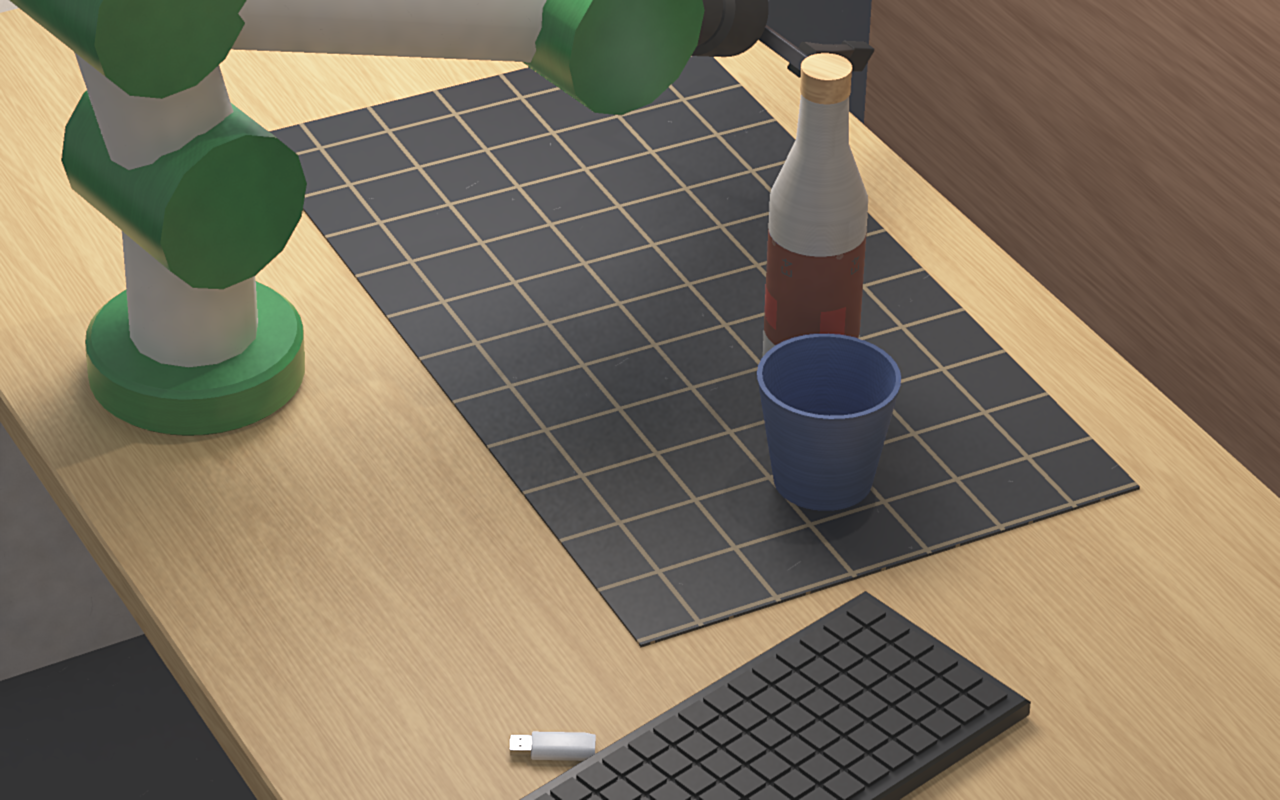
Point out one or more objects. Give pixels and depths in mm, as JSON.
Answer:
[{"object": "cup", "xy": [826, 417], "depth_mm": 2123}]

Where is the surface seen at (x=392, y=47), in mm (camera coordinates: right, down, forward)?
(-147, -209, 2142)

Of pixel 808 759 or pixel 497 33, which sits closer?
pixel 808 759

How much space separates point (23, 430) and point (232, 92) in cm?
40.6

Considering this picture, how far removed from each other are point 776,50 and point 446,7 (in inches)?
12.30

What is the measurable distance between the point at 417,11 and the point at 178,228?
0.625 feet

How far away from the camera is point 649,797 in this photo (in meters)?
1.956

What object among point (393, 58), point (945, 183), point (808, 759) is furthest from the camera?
point (945, 183)

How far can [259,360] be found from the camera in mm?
2237

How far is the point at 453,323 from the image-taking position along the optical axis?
2329mm

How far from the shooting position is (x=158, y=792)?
9.445 ft

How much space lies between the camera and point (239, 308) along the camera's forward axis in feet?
7.296

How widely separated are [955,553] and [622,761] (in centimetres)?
28.6

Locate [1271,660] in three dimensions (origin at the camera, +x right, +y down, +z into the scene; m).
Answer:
(0.363, 0.150, 2.079)

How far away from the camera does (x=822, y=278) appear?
2.203m

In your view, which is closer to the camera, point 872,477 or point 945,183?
point 872,477

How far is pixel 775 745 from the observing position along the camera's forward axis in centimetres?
199.0

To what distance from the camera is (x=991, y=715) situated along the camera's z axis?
201.5 cm
